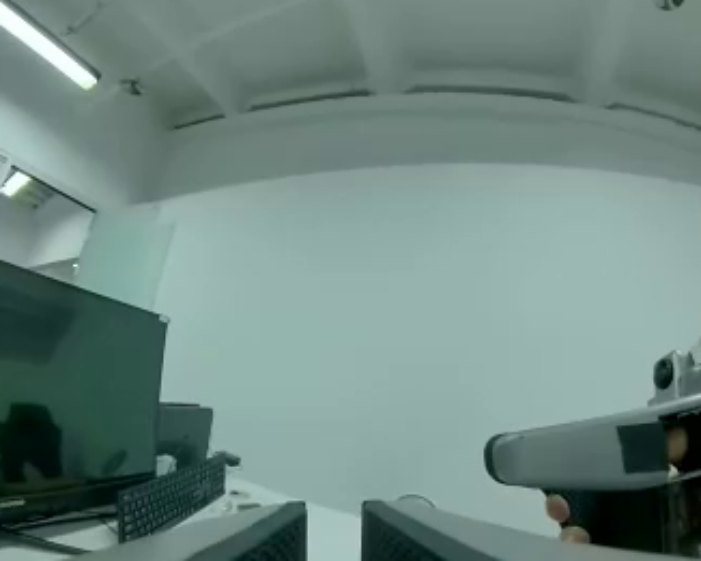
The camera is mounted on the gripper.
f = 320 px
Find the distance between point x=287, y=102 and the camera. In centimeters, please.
307.1
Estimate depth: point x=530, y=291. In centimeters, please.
158.2
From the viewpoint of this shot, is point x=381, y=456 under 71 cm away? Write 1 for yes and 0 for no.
0
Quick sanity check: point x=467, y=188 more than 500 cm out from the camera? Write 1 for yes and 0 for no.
0
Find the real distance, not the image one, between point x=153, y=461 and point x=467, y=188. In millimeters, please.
2022
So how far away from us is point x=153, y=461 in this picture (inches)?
21.4
